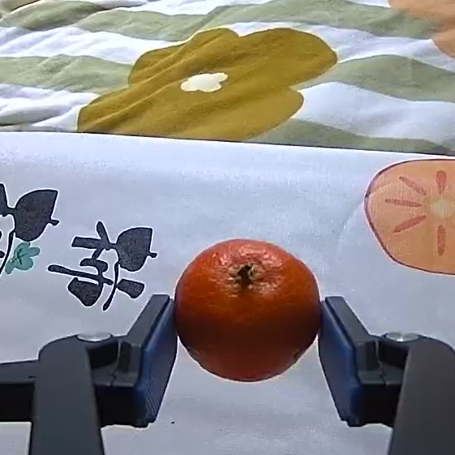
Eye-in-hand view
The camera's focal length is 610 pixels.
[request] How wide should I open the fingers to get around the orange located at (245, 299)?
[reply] ~3.2 cm.
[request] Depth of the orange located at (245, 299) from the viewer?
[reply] ~12.7 cm.
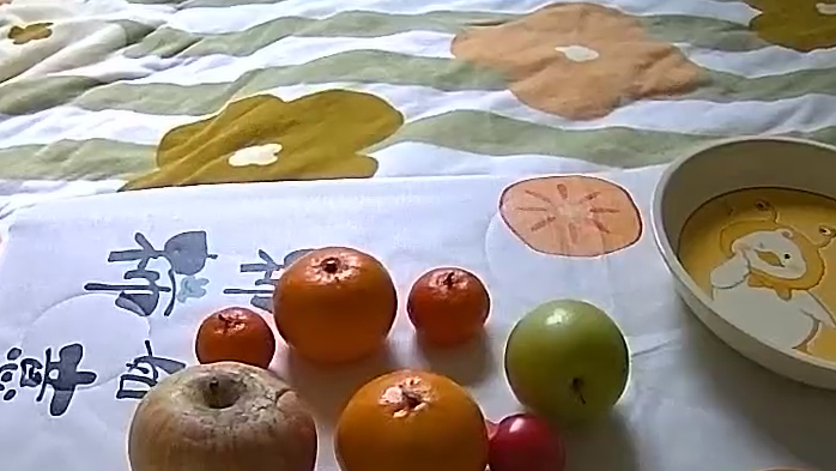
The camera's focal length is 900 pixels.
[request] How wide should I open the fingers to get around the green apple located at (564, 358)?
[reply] ~5.5 cm.
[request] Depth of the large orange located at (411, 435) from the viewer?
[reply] ~34.2 cm.
